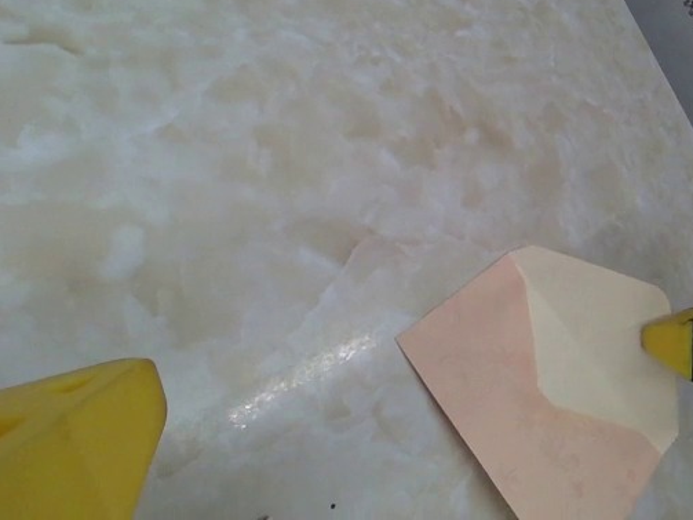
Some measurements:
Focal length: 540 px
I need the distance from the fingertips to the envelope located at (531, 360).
27.1 centimeters.
